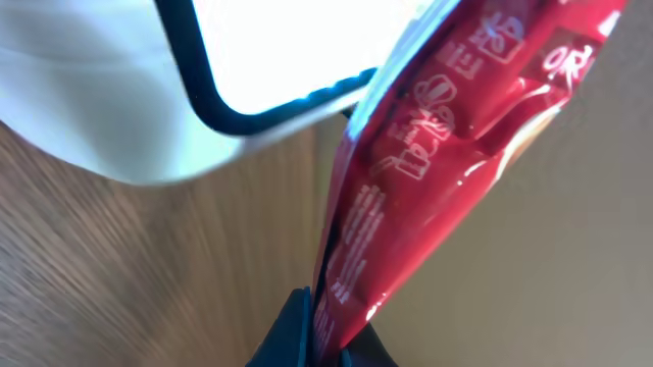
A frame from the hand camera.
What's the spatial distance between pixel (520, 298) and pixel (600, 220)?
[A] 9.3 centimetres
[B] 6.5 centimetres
A
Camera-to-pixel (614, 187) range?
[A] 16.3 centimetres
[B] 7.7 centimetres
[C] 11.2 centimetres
A
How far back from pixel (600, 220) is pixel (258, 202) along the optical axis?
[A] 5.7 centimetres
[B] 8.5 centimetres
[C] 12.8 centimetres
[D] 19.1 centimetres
A
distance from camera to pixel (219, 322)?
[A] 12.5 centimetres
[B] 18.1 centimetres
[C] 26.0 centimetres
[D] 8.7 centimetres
C
